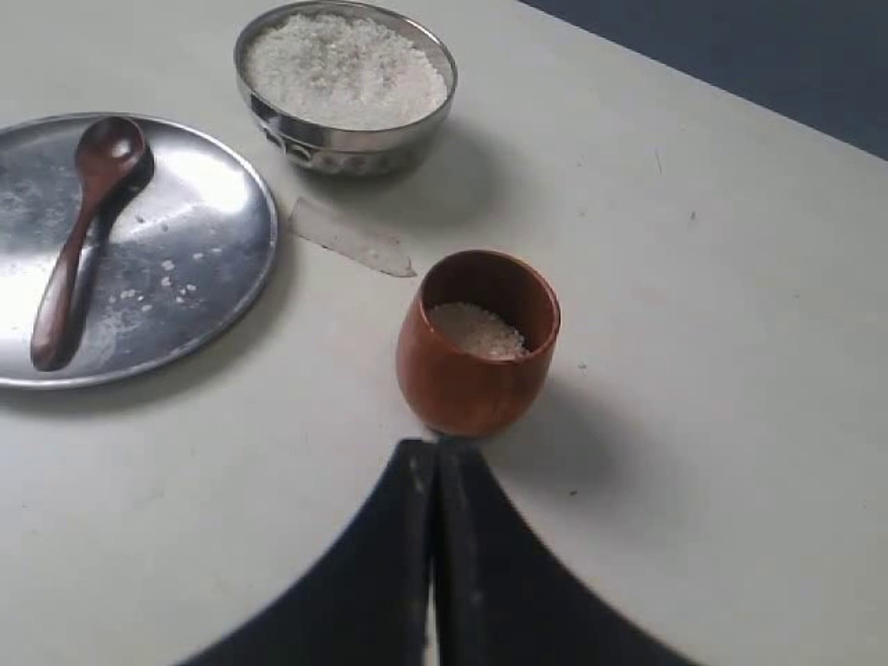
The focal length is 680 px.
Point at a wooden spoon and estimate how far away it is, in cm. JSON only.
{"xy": [113, 146], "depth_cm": 42.1}
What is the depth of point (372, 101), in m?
0.430
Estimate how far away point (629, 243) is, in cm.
46.0
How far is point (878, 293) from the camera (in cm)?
46.6
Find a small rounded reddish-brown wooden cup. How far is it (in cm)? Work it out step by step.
Position in the image: (464, 394)
Edges: (448, 434), (504, 254)
Span in pixels = √((504 - 448)² + (434 - 254)²) = 189 px
Physical span ≈ 9.1 cm
Distance = focal length · physical span / span in pixels = 680 · 9.1 / 189 = 32.7 cm
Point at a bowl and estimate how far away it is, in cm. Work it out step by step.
Position in the image: (335, 151)
Edges: (239, 88), (454, 88)
Span in pixels = 454 - 239 = 215 px
Physical span ≈ 13.0 cm
Distance = focal length · physical span / span in pixels = 680 · 13.0 / 215 = 41.1 cm
